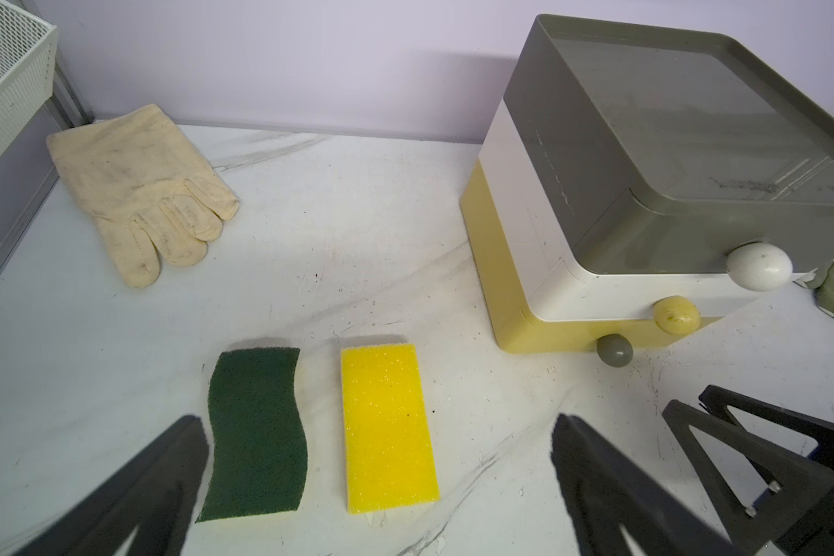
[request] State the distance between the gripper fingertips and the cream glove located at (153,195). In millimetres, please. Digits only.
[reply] 412
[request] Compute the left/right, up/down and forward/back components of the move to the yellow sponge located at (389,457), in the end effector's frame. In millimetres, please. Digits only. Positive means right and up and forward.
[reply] [5, -183, 111]
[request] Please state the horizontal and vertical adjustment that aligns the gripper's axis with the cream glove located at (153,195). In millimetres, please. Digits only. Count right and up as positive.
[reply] [-258, -59]
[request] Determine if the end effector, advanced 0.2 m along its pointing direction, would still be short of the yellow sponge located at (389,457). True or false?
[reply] False
